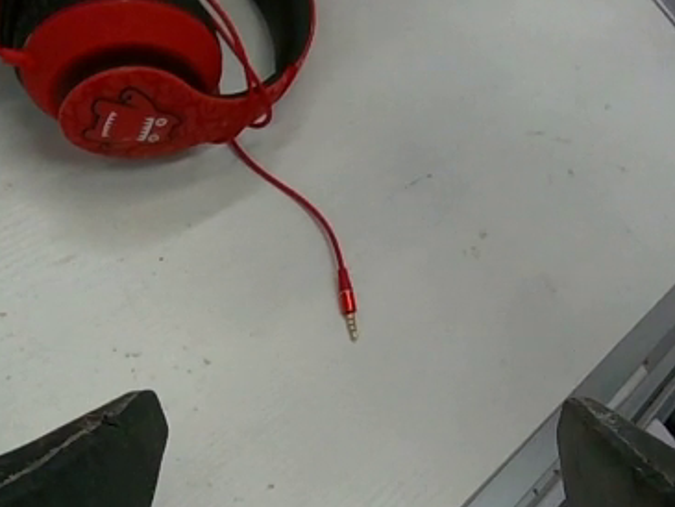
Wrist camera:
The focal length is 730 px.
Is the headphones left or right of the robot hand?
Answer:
Left, I think.
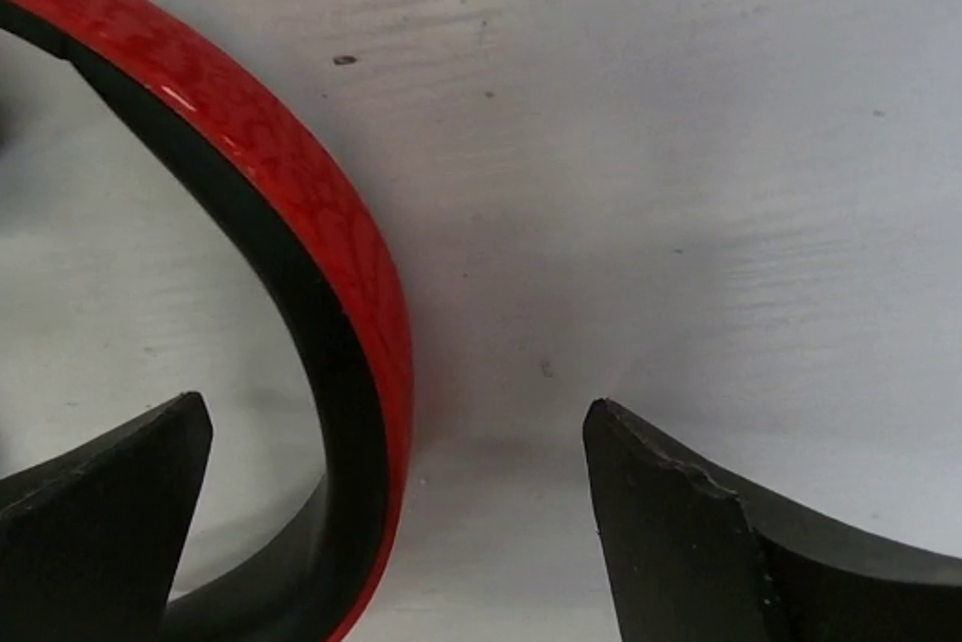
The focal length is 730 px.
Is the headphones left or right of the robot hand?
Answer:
Left, I think.
